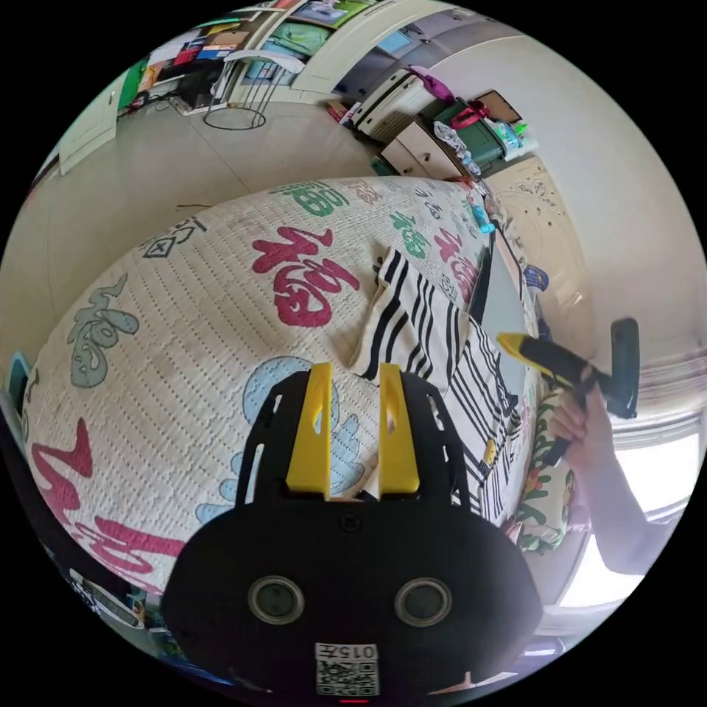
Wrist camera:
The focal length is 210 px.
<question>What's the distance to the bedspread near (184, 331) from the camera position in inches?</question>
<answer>5.8</answer>
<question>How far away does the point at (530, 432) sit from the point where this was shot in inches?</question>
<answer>36.4</answer>
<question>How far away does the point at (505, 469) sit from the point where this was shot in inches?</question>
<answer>20.3</answer>
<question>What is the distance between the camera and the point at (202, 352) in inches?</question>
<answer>6.1</answer>
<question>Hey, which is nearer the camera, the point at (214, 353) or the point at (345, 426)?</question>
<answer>point at (214, 353)</answer>
